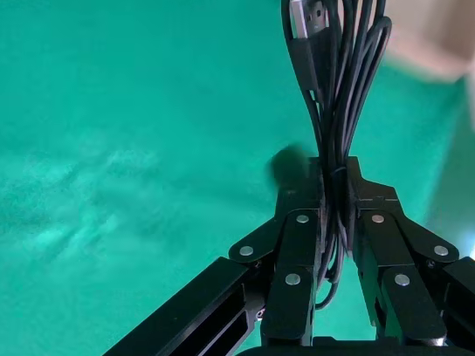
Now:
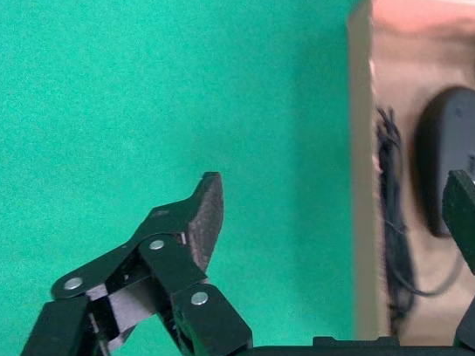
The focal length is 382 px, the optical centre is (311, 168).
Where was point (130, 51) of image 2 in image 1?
out of view
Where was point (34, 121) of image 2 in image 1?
out of view
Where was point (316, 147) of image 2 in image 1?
out of view
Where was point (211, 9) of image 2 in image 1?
out of view
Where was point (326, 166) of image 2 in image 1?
out of view
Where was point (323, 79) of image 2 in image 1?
out of view
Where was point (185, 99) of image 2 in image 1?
out of view
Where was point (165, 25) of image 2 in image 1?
out of view
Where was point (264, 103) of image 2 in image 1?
out of view
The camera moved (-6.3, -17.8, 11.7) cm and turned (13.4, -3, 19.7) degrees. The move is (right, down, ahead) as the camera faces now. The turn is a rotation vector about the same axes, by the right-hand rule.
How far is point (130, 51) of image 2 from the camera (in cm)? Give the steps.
In image 1: out of view, so can't triangulate
Depth by eye ≈ 23.9 cm
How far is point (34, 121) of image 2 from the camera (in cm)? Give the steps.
In image 1: out of view, so can't triangulate
Depth by eye ≈ 21.9 cm
